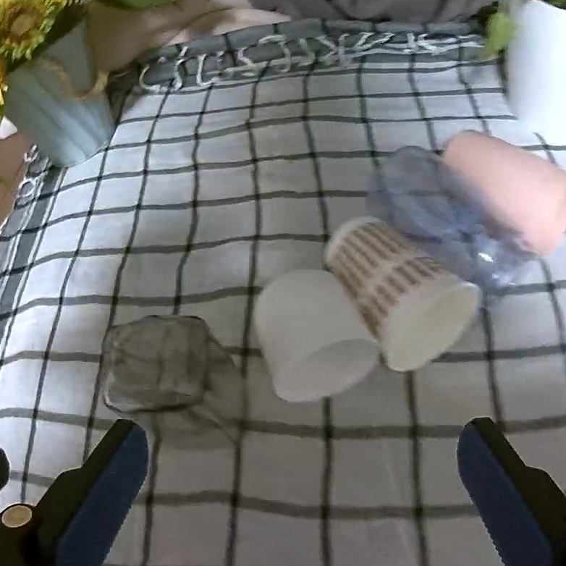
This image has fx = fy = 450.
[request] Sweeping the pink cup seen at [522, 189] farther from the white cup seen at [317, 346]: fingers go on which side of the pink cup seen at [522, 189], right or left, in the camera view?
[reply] left
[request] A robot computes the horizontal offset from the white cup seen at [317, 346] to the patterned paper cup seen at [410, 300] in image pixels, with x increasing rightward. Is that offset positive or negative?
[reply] positive
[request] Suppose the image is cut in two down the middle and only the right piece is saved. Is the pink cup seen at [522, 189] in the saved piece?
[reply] yes
